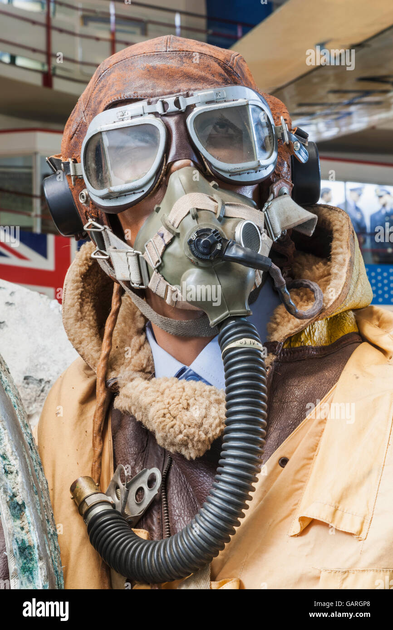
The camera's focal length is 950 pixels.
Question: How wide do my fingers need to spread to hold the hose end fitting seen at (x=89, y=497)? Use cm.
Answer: 3.8cm

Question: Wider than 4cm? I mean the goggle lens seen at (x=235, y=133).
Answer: Yes

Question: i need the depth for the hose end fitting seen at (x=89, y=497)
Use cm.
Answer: 89.1cm

